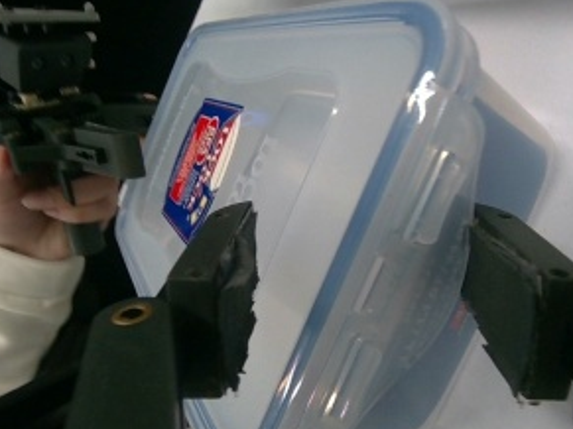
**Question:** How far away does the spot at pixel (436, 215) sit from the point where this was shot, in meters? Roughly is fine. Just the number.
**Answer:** 0.07

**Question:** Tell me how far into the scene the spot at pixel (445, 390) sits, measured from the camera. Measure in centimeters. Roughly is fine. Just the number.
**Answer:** 13

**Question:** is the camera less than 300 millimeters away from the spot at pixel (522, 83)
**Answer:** Yes.

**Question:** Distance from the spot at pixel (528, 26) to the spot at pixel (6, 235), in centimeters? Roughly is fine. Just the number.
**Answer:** 36

